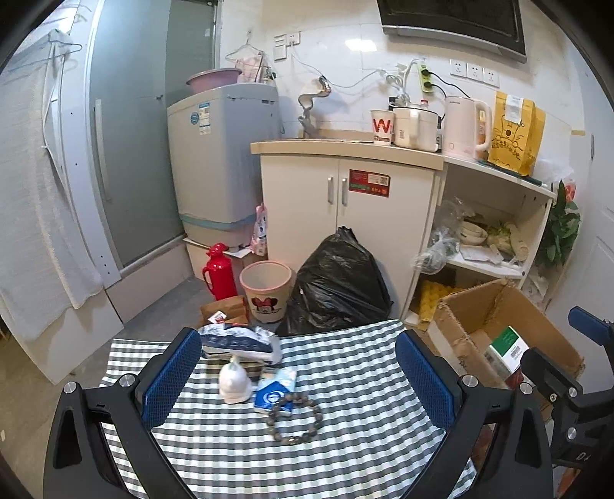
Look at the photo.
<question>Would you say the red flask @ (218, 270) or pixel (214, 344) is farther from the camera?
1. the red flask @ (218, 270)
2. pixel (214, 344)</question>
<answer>1</answer>
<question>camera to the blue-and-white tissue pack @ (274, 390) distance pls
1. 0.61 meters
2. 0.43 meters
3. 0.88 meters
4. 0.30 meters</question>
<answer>4</answer>
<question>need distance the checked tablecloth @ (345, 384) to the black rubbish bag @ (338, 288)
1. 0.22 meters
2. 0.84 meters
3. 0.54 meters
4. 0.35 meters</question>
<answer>3</answer>
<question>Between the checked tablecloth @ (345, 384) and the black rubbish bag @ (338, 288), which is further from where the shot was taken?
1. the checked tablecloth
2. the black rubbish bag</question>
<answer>2</answer>
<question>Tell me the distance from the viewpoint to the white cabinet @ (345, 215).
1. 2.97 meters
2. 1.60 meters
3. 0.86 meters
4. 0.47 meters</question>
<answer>3</answer>
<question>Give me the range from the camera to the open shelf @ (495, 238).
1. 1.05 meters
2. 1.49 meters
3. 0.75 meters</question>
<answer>3</answer>
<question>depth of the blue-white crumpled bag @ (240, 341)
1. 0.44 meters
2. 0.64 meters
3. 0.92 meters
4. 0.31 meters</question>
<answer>4</answer>
